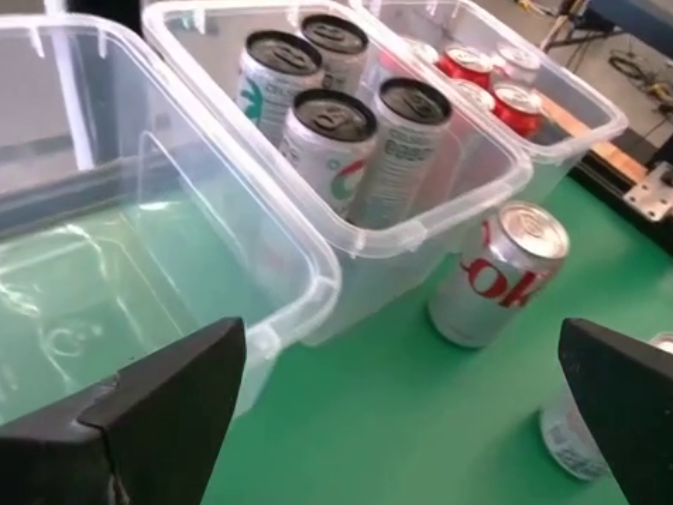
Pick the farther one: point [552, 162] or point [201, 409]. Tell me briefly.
Point [552, 162] is deeper.
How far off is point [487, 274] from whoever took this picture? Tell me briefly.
That's 324 millimetres.
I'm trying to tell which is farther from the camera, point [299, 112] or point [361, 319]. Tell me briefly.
point [361, 319]
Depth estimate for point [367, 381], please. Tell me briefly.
Estimated at 349 millimetres.
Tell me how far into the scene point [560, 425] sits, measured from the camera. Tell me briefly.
Close to 326 millimetres.
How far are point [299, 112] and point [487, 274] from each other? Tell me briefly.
The distance is about 171 millimetres.
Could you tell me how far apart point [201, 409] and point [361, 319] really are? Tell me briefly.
It's about 304 millimetres.
